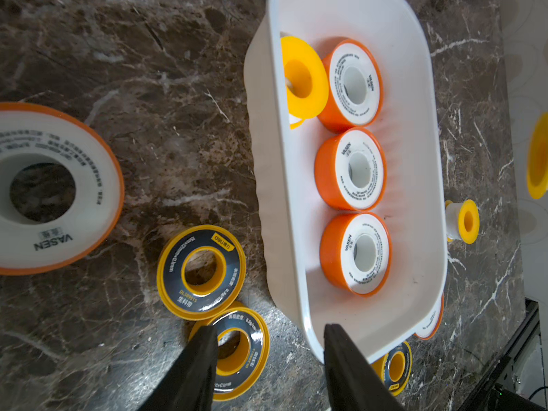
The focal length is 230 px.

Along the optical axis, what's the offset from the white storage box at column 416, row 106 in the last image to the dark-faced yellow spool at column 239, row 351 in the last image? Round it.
-4 cm
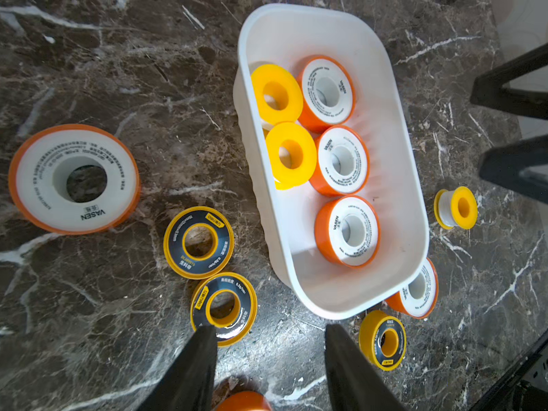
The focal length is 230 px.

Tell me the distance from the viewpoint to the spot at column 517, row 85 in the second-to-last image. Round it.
52 cm
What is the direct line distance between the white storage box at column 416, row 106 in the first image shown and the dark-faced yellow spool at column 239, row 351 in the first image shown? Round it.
24 cm
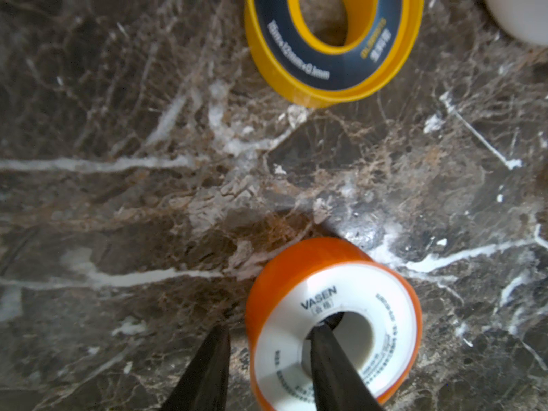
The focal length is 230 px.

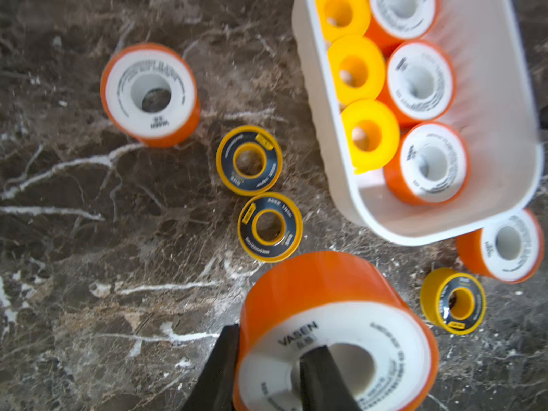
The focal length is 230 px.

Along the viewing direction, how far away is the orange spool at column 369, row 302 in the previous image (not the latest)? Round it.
9 cm
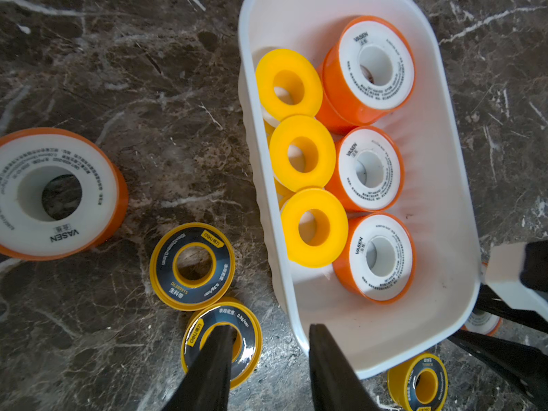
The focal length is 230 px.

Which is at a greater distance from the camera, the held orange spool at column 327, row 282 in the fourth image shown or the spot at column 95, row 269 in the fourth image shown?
the spot at column 95, row 269 in the fourth image shown
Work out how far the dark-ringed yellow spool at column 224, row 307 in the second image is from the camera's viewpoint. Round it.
21 cm
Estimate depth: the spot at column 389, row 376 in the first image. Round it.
24 cm
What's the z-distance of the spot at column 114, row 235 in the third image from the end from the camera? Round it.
9 cm
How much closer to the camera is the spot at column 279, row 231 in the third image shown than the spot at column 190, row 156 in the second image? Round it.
11 cm
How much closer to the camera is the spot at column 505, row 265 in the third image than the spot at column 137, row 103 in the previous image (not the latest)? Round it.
5 cm
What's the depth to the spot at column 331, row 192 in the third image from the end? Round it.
10 cm
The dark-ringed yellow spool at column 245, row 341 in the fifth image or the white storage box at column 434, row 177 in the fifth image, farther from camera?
the white storage box
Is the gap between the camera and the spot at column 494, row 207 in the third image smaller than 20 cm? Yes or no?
yes
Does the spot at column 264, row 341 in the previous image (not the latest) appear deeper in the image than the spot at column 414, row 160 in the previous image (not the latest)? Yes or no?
no
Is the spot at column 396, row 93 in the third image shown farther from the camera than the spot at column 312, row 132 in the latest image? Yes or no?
no
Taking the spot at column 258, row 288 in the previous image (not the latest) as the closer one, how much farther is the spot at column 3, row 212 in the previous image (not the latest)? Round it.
9 cm
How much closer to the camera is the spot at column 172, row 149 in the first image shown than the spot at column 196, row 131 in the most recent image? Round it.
3 cm
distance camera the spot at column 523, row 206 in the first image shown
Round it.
52 cm
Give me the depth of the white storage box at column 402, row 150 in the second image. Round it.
23 cm
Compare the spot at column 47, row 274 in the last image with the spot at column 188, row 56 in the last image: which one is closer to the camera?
the spot at column 47, row 274 in the last image
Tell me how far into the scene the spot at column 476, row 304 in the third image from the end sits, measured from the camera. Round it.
14 cm
